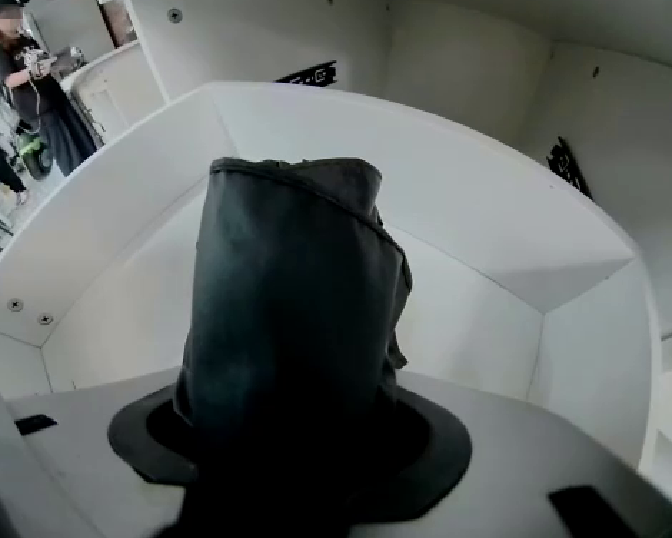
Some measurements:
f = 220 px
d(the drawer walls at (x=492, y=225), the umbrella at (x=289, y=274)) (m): 0.111
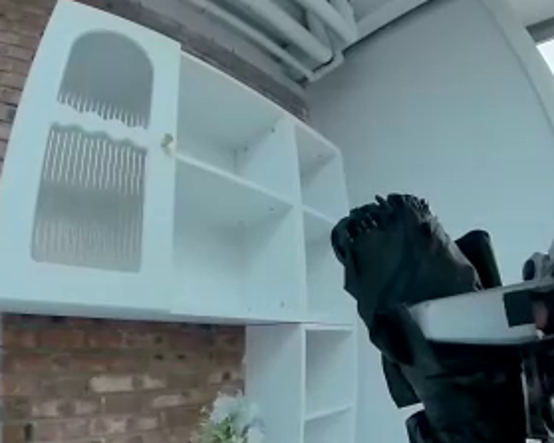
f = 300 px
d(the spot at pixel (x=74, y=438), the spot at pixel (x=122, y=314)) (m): 0.369
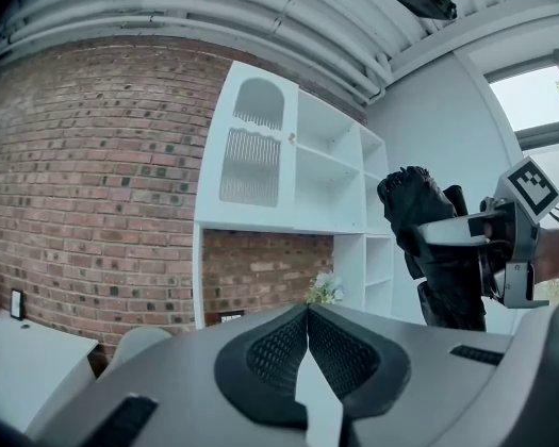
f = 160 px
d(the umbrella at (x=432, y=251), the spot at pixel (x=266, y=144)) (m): 0.537
